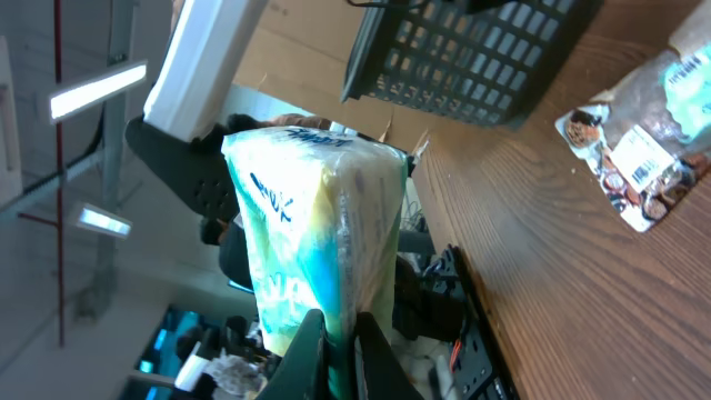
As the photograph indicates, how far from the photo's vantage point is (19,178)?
2.40m

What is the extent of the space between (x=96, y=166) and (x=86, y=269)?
142.4cm

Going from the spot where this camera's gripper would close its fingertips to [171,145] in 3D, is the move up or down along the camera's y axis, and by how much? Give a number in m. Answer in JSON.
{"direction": "up", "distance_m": 0.087}

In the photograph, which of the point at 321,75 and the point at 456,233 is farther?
the point at 321,75

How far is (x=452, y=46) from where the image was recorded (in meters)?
0.47

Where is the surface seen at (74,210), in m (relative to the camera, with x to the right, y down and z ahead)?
(-2.596, 0.114, 3.341)

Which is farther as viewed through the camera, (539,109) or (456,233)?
(456,233)

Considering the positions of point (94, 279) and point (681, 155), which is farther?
point (94, 279)

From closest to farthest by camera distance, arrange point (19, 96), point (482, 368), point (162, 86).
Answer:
point (162, 86) → point (482, 368) → point (19, 96)

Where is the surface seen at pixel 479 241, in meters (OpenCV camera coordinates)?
(0.202, 0.069, 0.572)

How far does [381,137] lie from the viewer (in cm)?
95.6

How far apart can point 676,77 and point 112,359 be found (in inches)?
202.18

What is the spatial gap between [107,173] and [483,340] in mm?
4023

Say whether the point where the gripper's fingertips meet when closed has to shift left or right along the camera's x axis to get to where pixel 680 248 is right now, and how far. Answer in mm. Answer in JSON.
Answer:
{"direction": "right", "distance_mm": 263}

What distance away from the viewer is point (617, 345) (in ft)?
1.01

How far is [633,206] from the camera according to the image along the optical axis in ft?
1.05

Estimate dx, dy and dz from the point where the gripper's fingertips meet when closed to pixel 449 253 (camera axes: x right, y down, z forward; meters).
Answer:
(0.165, 0.059, 0.515)

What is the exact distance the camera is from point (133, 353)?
4.16 metres

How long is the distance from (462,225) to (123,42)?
3262mm

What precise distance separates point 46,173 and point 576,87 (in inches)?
146.17

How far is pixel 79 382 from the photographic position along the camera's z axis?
12.269ft

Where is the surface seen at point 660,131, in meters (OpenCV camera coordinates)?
(0.258, -0.056, 0.299)

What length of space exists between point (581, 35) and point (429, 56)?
0.21m

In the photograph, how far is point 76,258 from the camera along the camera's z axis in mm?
3802

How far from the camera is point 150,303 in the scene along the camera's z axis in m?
4.59

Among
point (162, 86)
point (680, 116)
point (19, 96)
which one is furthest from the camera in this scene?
point (19, 96)

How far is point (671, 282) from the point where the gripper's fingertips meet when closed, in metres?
0.32
